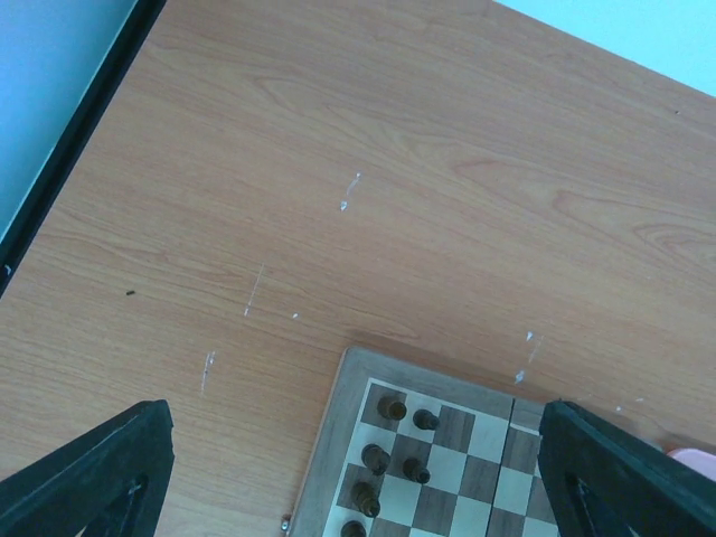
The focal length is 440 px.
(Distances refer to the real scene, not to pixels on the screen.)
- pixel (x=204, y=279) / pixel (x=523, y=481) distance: 30 cm
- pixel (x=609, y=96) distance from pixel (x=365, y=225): 31 cm
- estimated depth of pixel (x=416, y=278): 39 cm
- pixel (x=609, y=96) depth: 47 cm
